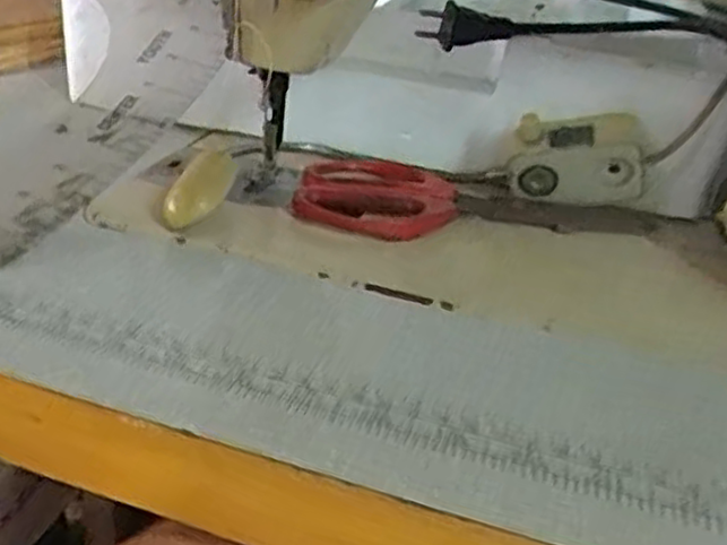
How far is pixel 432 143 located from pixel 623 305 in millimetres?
160

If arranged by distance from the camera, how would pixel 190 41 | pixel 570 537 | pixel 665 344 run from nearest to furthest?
pixel 570 537 → pixel 665 344 → pixel 190 41

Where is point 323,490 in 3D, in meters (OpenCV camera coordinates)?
(-0.012, 0.065, 0.242)

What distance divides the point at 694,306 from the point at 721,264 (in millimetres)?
56

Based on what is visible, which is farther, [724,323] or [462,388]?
[724,323]

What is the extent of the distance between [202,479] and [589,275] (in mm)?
213

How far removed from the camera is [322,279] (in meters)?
0.352

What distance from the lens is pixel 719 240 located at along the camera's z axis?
42.9 cm

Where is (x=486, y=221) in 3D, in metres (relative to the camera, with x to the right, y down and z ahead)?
(0.063, -0.026, 0.417)

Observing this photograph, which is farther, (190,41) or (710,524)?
(190,41)

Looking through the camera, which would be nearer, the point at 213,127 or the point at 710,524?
the point at 710,524

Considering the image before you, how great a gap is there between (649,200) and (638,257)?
0.048 m

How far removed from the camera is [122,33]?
0.477 meters

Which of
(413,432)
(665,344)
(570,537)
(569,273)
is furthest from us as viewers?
(569,273)

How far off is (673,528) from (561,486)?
3.2 centimetres

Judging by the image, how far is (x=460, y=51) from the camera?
45.6 cm

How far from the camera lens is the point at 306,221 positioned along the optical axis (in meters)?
0.396

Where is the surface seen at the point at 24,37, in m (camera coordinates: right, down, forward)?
(-0.260, -0.180, 0.608)

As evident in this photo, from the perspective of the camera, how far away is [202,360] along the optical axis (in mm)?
286

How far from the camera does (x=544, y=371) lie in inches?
11.91

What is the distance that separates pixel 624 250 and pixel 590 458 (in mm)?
180

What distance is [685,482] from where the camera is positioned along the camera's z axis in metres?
0.254

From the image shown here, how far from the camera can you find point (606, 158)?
41.1cm
